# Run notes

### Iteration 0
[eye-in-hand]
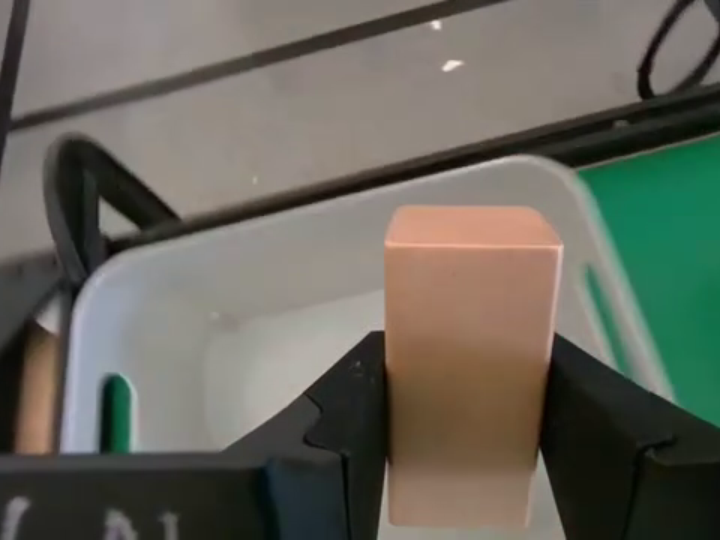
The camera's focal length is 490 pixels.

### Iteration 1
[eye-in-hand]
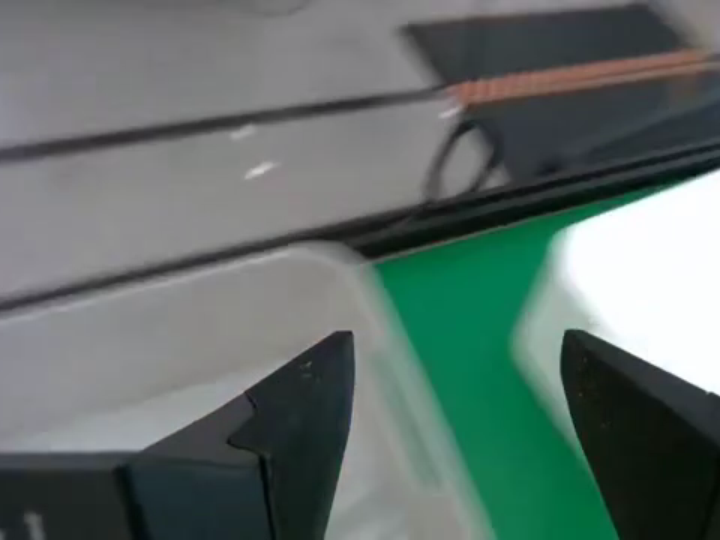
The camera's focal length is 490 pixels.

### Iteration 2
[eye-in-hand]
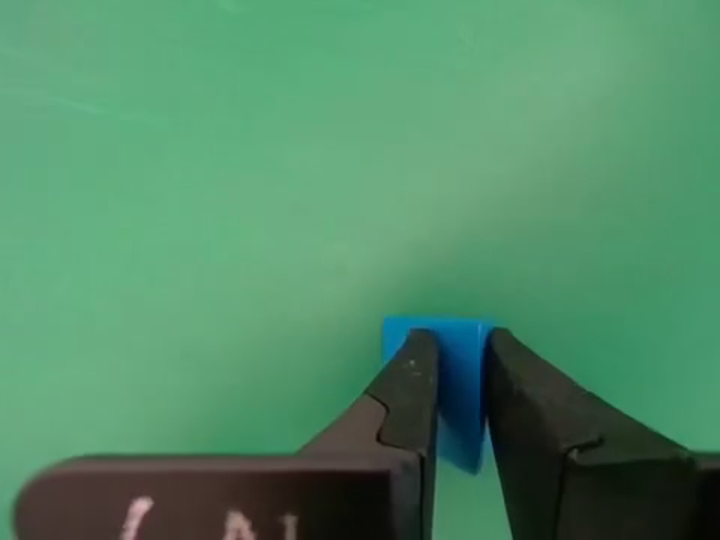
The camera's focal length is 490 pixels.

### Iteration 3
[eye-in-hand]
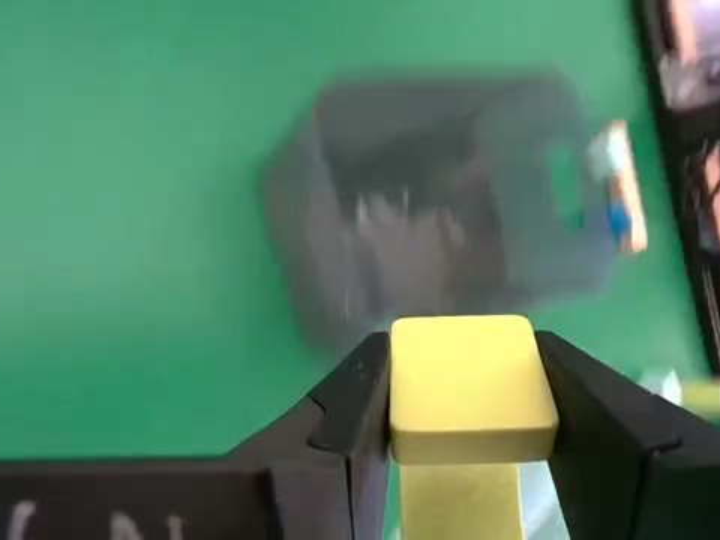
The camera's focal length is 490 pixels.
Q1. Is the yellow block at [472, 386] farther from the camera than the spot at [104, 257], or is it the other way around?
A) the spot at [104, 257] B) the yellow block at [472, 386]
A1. A

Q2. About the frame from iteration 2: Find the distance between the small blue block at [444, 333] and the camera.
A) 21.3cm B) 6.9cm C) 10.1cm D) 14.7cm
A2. C

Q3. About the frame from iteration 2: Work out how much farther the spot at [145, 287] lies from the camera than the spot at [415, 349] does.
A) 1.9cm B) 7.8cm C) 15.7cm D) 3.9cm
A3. D

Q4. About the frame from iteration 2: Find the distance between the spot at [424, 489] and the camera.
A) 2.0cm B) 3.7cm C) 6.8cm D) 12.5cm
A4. C

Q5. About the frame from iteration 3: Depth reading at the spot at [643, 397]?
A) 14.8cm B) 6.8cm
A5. B

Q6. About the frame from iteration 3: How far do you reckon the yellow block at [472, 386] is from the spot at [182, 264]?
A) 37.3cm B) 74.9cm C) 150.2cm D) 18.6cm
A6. D

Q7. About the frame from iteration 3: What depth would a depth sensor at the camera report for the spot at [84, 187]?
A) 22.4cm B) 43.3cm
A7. A

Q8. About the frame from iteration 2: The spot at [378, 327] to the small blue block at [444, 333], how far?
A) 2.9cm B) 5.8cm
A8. A

